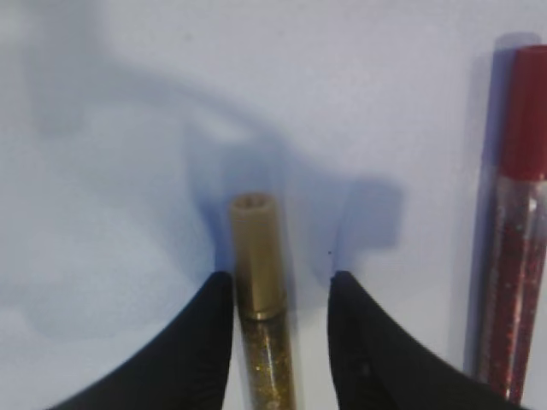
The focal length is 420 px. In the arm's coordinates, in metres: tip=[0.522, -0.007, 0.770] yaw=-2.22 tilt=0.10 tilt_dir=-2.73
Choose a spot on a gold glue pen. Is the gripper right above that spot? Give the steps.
Gold glue pen: at (258, 290)
Spot straight below the gripper: (281, 301)
Error right in the picture ≈ -0.006 m
Error up in the picture ≈ 0.008 m
Picture right, in the arm's axes = (cos(yaw), sin(yaw)) = (cos(-2.22), sin(-2.22)) = (-0.605, -0.797)
Picture up, in the arm's axes = (-sin(yaw), cos(yaw)) = (0.797, -0.605)
Move = error right × picture right + error up × picture up = -0.006 × (-0.605, -0.797) + 0.008 × (0.797, -0.605) = (0.010, 0.000) m
New position = tip + move = (0.522, -0.007) + (0.010, 0.000) = (0.532, -0.007) m
Length of the move = √(0.010² + 0.000²) = 0.010 m
Lined up (within 0.02 m)? 0.010 < 0.02, so yes
